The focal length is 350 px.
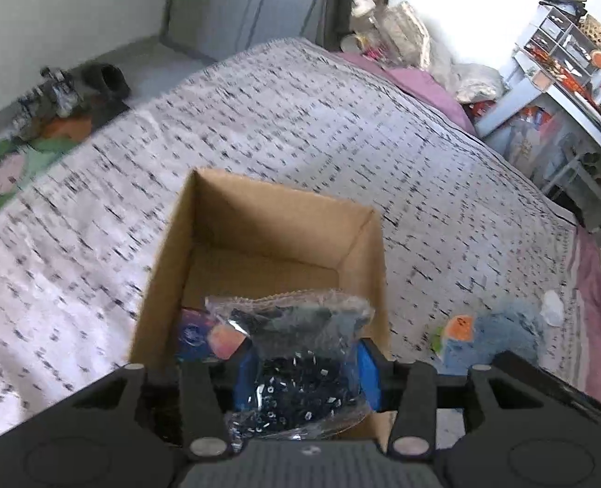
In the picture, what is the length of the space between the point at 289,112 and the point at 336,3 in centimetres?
45.8

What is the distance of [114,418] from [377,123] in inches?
22.08

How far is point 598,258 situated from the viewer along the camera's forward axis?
1.860 ft

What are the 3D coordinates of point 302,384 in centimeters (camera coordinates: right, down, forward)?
(0.1, 5.9, 13.7)

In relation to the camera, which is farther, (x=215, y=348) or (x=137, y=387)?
(x=215, y=348)

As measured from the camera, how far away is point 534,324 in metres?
0.300

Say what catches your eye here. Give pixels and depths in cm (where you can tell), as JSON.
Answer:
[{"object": "orange planet", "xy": [226, 341], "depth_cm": 24.7}, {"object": "burger toy", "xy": [455, 330], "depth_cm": 30.3}, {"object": "plush", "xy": [506, 330]}, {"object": "open cardboard box", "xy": [267, 218], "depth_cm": 28.5}]

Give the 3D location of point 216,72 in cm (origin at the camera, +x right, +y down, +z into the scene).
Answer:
(-13.5, -27.4, 49.2)

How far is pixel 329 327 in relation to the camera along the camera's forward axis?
0.486ft

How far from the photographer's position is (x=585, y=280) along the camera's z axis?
0.514 m

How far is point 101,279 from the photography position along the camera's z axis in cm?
26.8

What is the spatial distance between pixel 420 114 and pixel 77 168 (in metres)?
0.584

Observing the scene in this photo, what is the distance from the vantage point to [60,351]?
0.221 meters

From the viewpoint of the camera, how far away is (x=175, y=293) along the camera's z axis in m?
0.257

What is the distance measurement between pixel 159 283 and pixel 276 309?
0.331 ft

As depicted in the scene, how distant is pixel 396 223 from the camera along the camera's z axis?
0.405 m

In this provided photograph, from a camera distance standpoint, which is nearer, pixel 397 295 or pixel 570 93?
pixel 397 295

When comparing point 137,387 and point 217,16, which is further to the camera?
point 217,16
